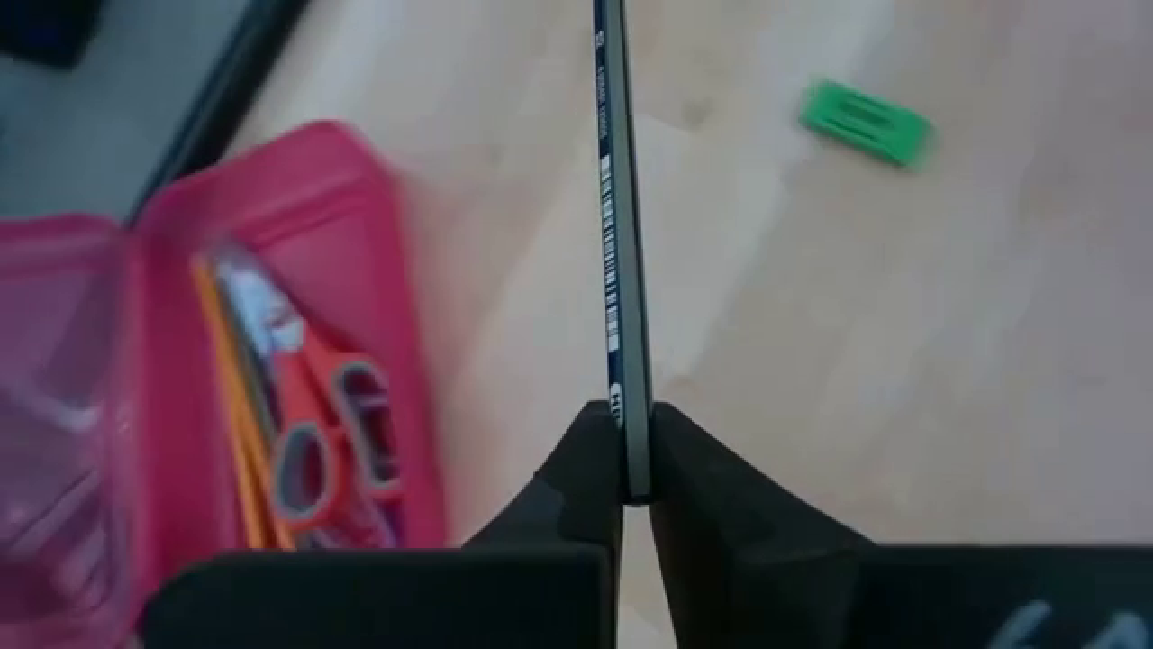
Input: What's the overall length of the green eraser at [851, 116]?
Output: 49mm
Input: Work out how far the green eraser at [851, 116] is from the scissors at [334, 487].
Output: 263mm
